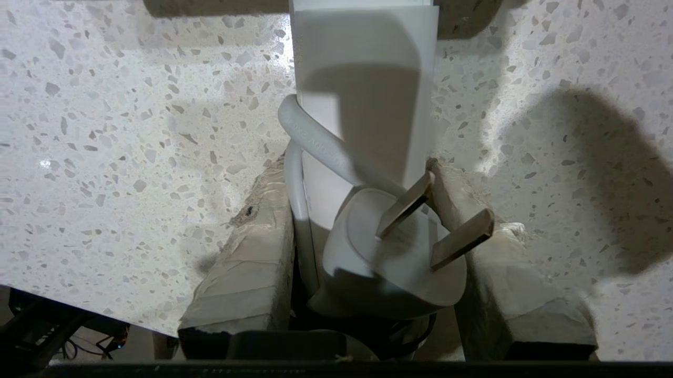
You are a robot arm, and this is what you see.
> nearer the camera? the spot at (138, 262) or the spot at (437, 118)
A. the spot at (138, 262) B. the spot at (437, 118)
B
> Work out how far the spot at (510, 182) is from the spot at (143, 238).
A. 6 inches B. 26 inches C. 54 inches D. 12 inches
A
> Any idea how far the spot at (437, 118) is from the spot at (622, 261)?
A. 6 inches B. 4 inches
B
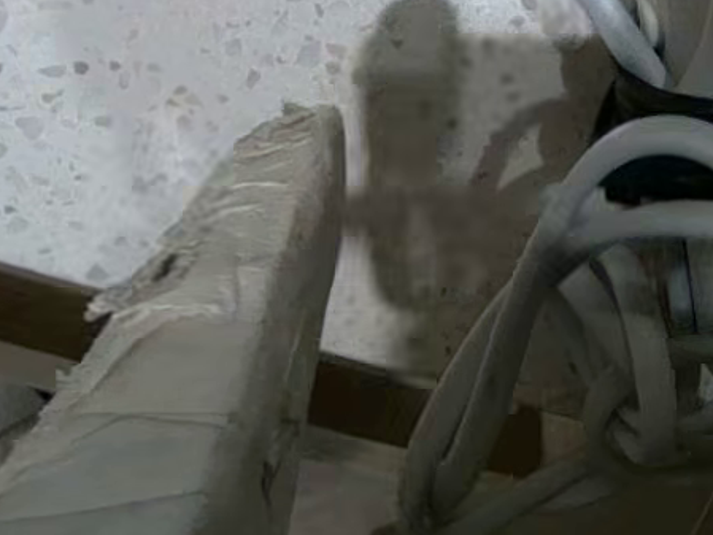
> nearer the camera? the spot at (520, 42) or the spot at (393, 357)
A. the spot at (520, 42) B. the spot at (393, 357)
A
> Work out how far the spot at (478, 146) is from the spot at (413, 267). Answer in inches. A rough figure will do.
1 inch.
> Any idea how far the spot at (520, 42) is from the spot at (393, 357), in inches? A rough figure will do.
3 inches.
